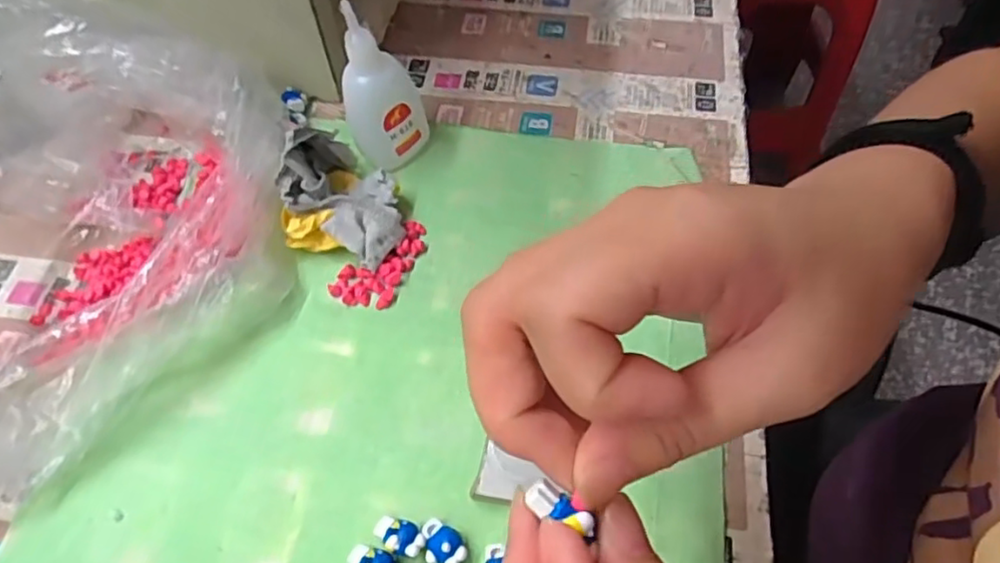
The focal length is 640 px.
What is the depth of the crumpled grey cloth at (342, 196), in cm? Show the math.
Edge pixels: (282, 161), (404, 233)
Real span ≈ 7.7 cm
Span in pixels = √((404 - 282)² + (233 - 161)²) = 142 px
Distance = focal length × real span / span in pixels = 640 × 7.7 / 142 = 34.7 cm
